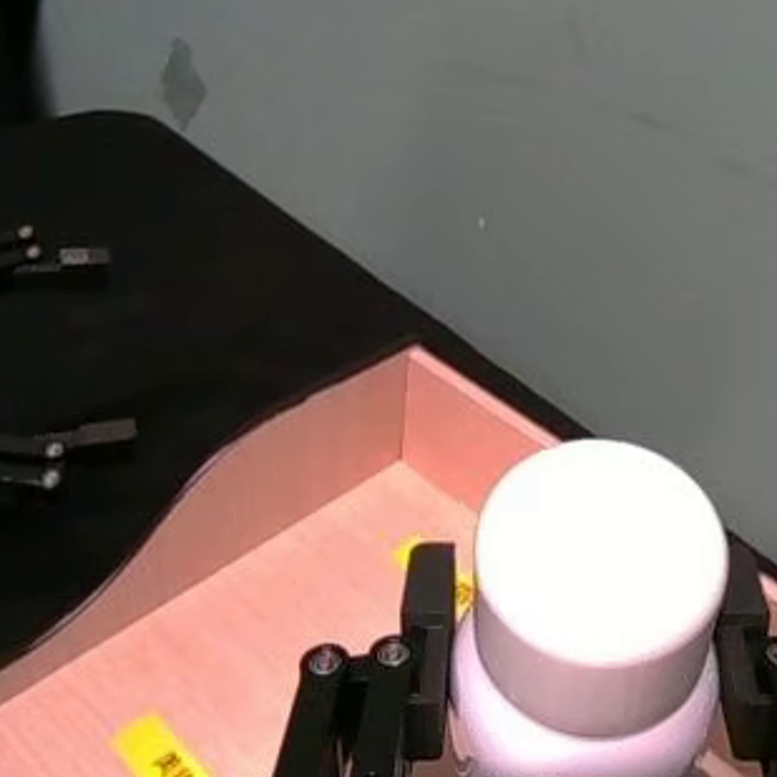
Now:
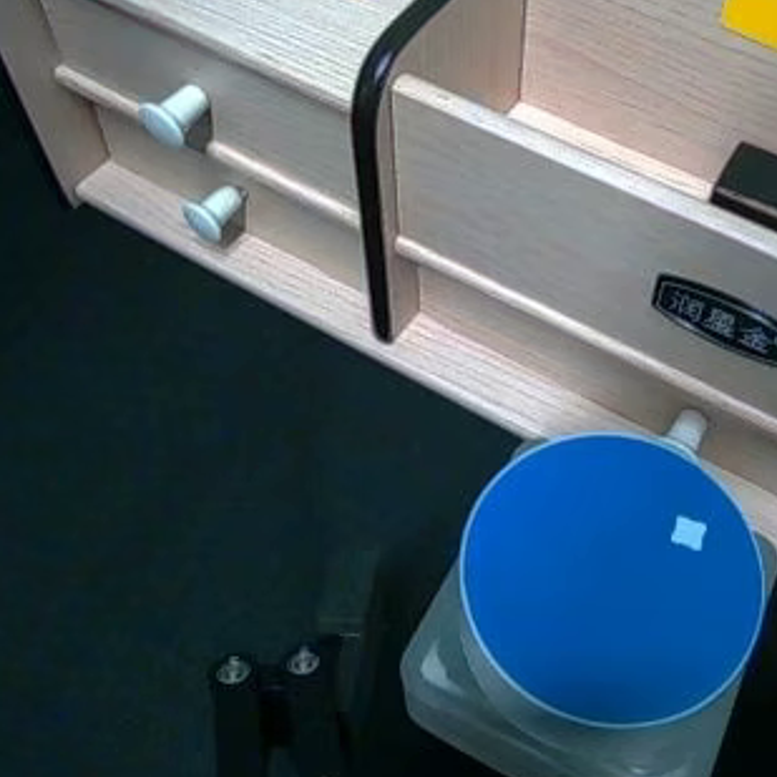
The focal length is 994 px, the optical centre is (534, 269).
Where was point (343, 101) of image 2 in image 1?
out of view
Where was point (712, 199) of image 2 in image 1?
out of view
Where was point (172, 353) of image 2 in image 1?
out of view
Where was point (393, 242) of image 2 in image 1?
out of view
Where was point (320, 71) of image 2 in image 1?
out of view
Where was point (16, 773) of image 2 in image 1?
out of view
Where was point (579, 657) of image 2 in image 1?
out of view
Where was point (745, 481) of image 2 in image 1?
out of view
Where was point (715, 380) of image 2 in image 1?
out of view
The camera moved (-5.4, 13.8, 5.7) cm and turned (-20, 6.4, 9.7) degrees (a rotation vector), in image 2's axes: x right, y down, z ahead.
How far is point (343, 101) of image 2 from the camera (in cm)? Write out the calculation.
Match in image 1: out of view, so can't triangulate
Estimated depth ≈ 20.6 cm
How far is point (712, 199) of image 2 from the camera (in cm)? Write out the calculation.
Match in image 1: out of view, so can't triangulate
Estimated depth ≈ 22.2 cm
